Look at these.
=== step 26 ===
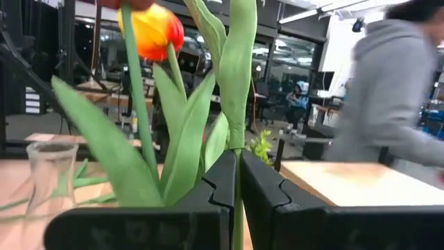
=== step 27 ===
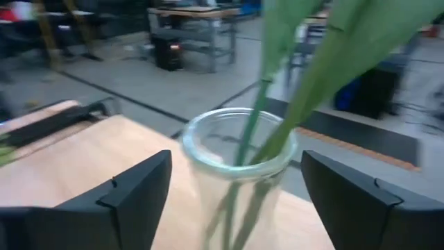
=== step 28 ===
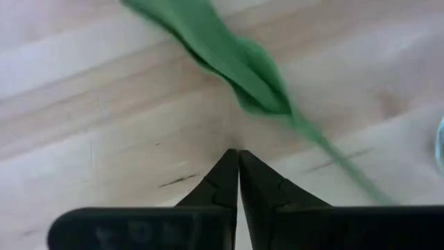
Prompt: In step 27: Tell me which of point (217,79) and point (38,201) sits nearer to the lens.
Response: Point (38,201)

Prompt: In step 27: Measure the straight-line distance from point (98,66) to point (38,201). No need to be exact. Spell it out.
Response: Thirteen feet

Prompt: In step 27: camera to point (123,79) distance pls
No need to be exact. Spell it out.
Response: Ten feet

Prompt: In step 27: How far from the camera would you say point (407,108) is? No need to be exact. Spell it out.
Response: Eight feet

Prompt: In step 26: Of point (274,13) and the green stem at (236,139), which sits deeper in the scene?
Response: Point (274,13)

